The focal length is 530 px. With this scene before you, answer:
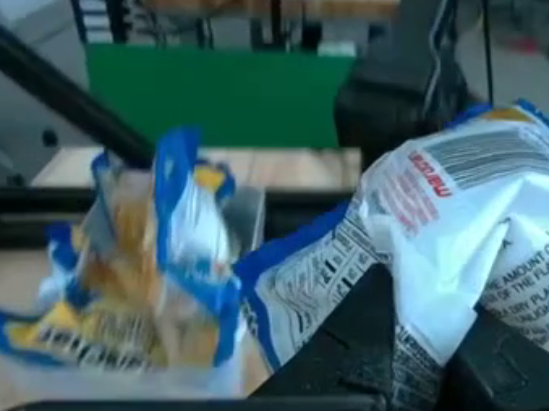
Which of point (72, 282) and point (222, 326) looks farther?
point (72, 282)

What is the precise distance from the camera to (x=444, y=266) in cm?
8.5

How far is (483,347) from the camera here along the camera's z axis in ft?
0.22

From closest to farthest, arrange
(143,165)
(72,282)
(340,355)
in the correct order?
(340,355) < (72,282) < (143,165)

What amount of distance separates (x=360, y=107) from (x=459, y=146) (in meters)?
0.30

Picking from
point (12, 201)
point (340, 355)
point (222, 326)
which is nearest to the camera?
point (340, 355)

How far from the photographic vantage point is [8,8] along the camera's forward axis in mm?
3322

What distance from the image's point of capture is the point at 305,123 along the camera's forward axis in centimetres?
139.4

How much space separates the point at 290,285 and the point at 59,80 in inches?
13.02

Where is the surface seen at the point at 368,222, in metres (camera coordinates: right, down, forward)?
(0.019, 0.003, 0.105)

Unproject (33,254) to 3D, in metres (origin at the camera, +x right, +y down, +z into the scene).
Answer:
(-0.197, 0.041, 0.476)

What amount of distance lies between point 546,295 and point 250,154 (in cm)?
54.6

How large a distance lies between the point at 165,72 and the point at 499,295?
1382 mm

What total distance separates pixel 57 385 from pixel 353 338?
27.4 centimetres

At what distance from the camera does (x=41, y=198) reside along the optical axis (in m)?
0.51

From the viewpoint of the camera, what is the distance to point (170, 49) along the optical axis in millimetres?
1364

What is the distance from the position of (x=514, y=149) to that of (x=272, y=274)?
63 millimetres

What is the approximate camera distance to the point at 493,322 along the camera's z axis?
73 millimetres

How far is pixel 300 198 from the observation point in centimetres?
49.8

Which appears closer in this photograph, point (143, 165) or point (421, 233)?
point (421, 233)

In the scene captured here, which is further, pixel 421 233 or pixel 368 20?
pixel 368 20

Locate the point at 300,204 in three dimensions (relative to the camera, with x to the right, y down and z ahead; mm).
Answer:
(25, -1, 490)

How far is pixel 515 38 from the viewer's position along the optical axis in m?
3.77
